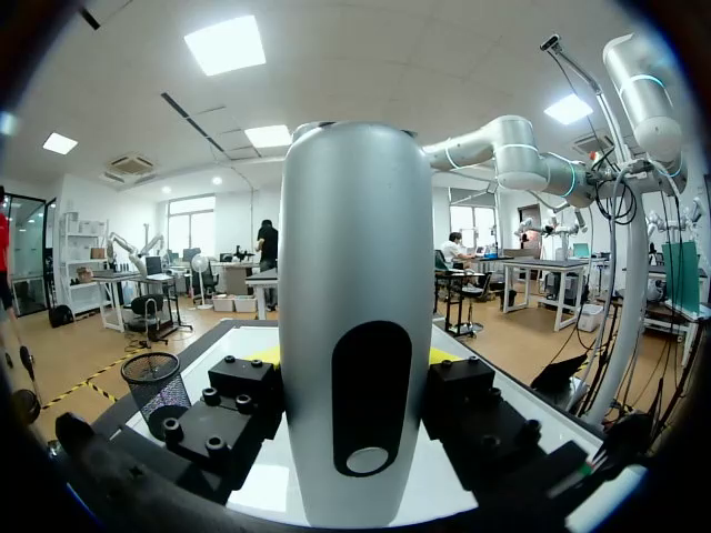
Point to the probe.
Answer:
(356,279)

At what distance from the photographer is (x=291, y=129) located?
275.7 centimetres

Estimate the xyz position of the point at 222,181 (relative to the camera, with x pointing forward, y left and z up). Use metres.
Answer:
(4.260, 2.811, 1.665)

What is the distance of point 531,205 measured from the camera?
471.6 cm

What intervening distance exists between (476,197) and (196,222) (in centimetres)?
674.5

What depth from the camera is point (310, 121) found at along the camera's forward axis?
8.562 feet

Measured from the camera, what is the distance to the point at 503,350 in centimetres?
177.4

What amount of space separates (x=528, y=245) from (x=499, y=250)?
191.5cm

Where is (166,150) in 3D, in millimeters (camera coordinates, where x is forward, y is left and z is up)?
(2451, 2905, 1683)

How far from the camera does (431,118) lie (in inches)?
99.21

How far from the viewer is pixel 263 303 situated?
1.701m

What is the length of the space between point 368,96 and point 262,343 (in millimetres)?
2559

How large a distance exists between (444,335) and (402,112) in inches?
109.39

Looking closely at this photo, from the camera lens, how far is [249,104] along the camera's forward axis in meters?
2.010

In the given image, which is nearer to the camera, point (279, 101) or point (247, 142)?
point (279, 101)

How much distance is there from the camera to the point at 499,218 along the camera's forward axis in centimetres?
444.4

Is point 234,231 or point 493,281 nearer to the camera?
point 493,281

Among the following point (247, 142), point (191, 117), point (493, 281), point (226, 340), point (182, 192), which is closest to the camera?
point (226, 340)
